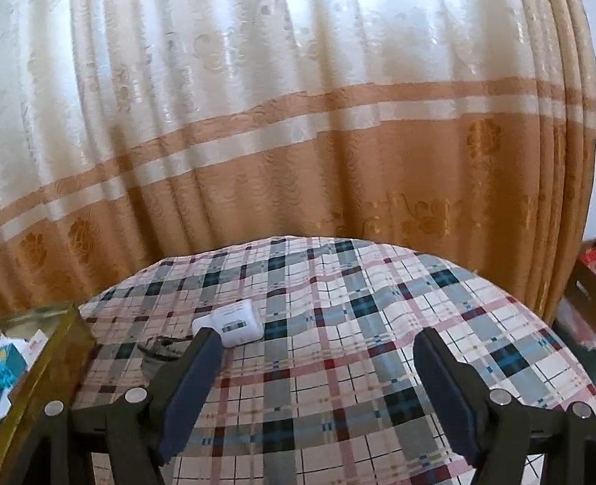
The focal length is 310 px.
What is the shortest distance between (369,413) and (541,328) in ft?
0.475

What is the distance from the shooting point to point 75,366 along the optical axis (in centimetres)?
23.1

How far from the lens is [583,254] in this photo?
22.64 inches

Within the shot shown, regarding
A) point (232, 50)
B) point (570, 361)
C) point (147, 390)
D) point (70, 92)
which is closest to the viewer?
point (147, 390)

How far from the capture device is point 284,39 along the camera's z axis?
0.336 metres

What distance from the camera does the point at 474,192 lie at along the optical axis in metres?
0.549

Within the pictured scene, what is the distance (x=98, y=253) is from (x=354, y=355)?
52.2cm

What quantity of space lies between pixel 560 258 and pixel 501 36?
0.480 metres

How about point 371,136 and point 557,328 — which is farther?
point 557,328

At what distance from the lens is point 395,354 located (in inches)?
8.24

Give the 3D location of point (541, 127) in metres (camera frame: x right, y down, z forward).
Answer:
(0.425, -0.209, 0.398)

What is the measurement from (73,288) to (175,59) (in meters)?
0.545

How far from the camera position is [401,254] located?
1.043 feet

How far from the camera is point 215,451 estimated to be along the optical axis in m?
0.166

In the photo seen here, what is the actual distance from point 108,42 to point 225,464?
1.831ft

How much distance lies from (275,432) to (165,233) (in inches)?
15.62

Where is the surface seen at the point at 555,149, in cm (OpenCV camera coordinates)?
(47.9, -17.9, 41.6)

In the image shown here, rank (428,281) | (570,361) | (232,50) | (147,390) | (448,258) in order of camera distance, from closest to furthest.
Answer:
(147,390) → (570,361) → (428,281) → (232,50) → (448,258)

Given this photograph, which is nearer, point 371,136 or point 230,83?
point 230,83

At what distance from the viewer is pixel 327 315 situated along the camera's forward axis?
0.884ft

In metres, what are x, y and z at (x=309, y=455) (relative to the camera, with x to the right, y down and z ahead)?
(0.005, 0.126, 0.154)

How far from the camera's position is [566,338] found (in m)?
0.559

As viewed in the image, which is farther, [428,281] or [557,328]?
[557,328]
